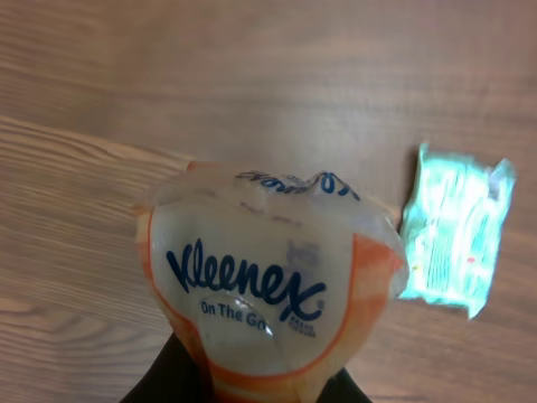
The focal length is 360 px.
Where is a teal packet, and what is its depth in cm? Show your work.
Pixel: (460, 200)
Edges: (434, 304), (469, 156)
Apparent span = √((469 - 434)² + (304 - 156)²) = 152 px
Real span ≈ 12.2 cm
Depth = focal length × real span / apparent span = 360 × 12.2 / 152 = 28.9 cm
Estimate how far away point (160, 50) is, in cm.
29.6
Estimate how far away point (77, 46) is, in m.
0.298
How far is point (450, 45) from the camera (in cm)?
28.7
